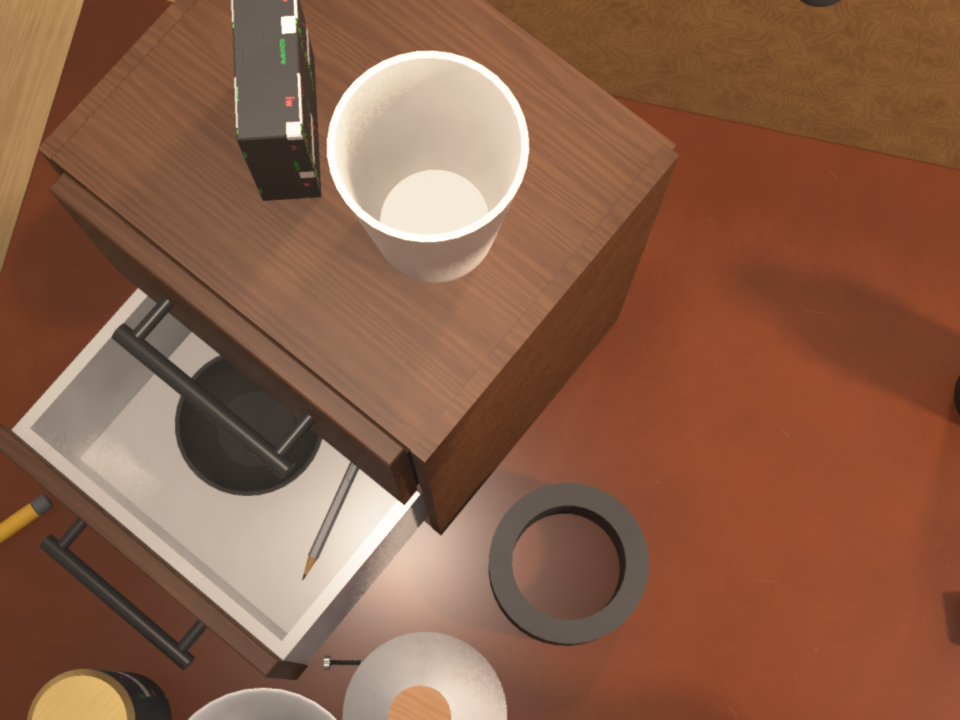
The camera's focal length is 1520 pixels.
The photo places the bolt at x=338, y=662 at a depth of 104.2 cm.
The Euclidean distance from the box at x=276, y=98 to the pencil at x=331, y=517 measures 43.3 cm.
The camera is separated from the spot at x=66, y=123 by 76.9 cm.
